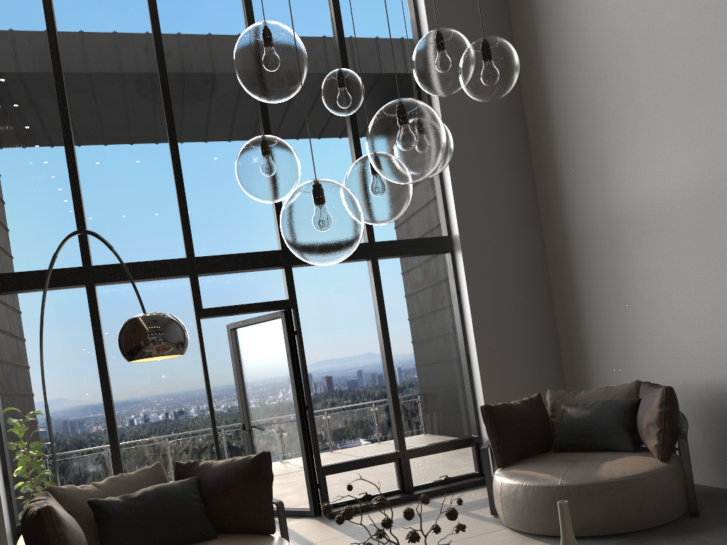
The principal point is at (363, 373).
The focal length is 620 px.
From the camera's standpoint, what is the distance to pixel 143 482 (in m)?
3.97

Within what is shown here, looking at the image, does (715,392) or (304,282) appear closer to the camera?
(715,392)

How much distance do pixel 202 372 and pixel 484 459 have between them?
2.60 m

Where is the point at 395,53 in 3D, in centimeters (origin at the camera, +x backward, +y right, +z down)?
(-631, 33, -325)

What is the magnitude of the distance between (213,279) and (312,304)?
94 centimetres

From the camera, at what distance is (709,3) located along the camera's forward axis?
4.26 m

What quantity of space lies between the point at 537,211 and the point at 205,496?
4480 mm

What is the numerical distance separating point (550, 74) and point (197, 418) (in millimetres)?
4646

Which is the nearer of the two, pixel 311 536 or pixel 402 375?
pixel 311 536

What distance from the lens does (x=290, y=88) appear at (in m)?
1.99

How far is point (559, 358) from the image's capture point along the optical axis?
6.42m

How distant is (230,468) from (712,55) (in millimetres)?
4306

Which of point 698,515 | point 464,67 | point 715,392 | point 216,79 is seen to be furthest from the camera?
point 216,79

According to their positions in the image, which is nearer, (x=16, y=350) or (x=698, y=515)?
(x=698, y=515)

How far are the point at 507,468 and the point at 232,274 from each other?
3.00 metres

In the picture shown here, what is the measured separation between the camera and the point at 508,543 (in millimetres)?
4164

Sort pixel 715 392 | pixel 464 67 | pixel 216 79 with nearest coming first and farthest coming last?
1. pixel 464 67
2. pixel 715 392
3. pixel 216 79

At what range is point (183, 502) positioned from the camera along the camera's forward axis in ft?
12.3

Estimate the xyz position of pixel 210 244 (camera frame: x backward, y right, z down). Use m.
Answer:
(-5.68, -1.40, -1.18)

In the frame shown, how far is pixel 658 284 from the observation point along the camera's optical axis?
5053 mm

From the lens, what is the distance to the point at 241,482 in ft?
12.5

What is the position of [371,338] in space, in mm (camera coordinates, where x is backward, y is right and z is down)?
(-6103, 80, -342)

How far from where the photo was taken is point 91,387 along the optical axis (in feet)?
17.5
